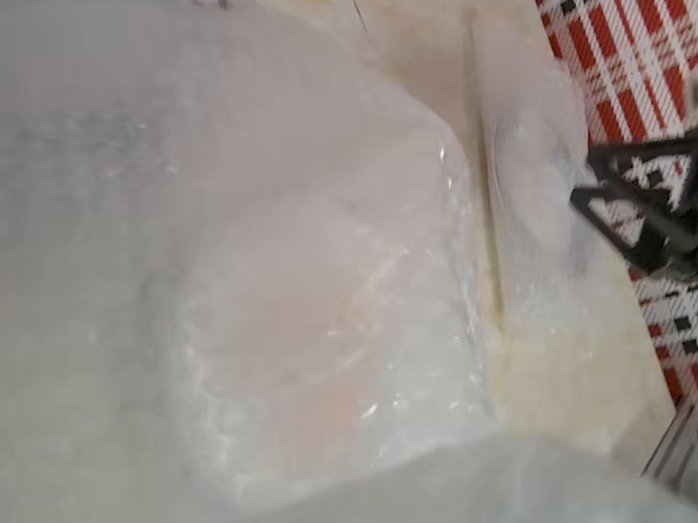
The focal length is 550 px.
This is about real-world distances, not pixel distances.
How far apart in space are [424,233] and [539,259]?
0.150 meters

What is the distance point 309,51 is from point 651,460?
1.707 feet

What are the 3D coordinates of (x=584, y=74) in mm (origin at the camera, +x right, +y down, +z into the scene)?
(320, -243, 694)

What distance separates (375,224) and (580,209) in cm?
15.1

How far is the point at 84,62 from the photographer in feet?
1.017

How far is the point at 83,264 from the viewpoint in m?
0.291

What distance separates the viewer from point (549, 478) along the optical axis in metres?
0.378

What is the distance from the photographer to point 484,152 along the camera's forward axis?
19.84 inches

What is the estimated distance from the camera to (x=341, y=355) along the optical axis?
35.6cm

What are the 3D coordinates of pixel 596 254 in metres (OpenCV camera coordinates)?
(0.281, -0.006, 0.592)

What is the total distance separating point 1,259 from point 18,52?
8.8cm

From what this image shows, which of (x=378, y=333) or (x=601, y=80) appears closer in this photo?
(x=378, y=333)

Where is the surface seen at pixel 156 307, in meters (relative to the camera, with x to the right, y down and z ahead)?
(-0.084, 0.018, 0.303)

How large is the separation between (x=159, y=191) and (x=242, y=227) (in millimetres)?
44

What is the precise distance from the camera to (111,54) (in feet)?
1.043

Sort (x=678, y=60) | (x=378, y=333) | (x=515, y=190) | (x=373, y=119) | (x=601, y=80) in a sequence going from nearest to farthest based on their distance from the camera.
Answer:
(x=378, y=333), (x=373, y=119), (x=515, y=190), (x=678, y=60), (x=601, y=80)

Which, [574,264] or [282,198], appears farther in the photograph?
[574,264]

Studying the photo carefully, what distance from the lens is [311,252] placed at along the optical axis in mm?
361

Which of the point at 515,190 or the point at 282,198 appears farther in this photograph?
the point at 515,190

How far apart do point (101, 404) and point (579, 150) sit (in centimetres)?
48.8

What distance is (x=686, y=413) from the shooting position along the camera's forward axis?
0.649 metres

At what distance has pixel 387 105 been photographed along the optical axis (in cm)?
43.5

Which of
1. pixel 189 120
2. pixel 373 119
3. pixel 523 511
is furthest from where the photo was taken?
pixel 373 119
